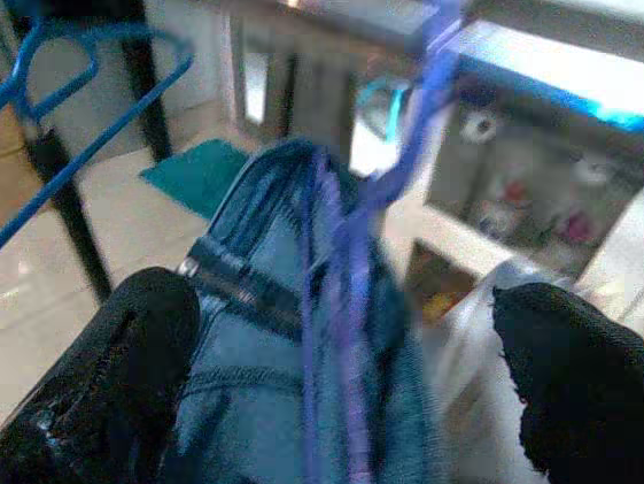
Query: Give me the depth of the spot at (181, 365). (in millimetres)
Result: 90 millimetres
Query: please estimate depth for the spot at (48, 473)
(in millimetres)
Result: 56 millimetres
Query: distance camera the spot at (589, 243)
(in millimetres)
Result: 616 millimetres
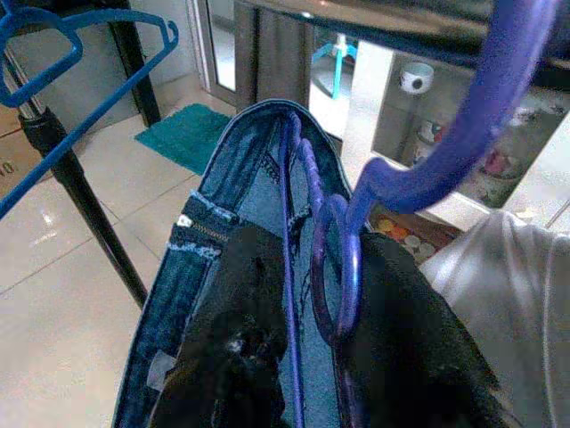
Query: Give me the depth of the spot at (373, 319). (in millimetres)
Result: 65 millimetres
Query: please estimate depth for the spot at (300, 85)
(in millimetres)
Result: 1031 millimetres
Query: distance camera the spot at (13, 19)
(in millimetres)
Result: 180 millimetres
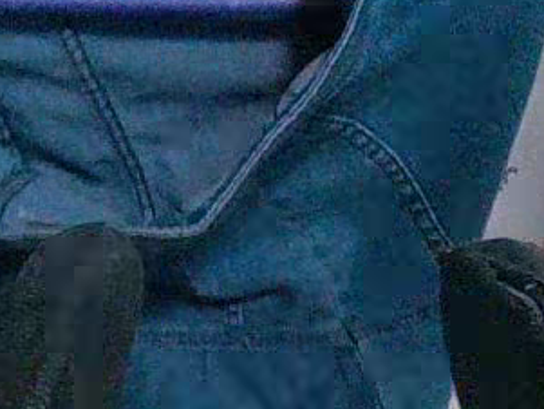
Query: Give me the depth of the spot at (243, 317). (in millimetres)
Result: 331 millimetres
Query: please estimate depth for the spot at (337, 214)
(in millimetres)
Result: 307 millimetres
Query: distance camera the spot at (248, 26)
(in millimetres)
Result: 296 millimetres
